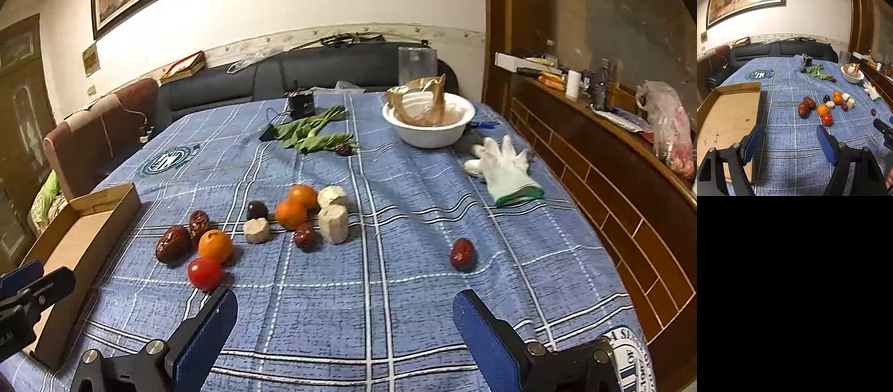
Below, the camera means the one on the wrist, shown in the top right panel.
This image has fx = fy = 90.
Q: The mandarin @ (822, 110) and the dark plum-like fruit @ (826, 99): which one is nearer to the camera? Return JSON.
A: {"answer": "mandarin"}
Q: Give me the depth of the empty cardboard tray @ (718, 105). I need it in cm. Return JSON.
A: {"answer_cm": 24.1}
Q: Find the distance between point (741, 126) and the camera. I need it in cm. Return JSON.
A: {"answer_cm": 19.7}
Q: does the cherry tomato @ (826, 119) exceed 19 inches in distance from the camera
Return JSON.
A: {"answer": false}
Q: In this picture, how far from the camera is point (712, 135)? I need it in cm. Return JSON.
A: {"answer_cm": 15.3}
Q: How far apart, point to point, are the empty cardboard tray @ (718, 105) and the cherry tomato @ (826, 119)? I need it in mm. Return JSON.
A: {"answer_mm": 346}
